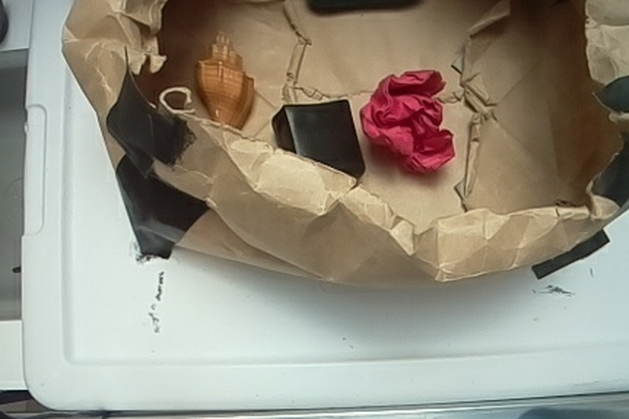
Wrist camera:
Operator: To drag the black square block @ (321, 129) away from the tan seashell, should I pull it leftward in the picture?
Robot: no
Operator: If a cursor moved straight across the picture from left to right, would it pass the black square block @ (321, 129) before the tan seashell?
Robot: no
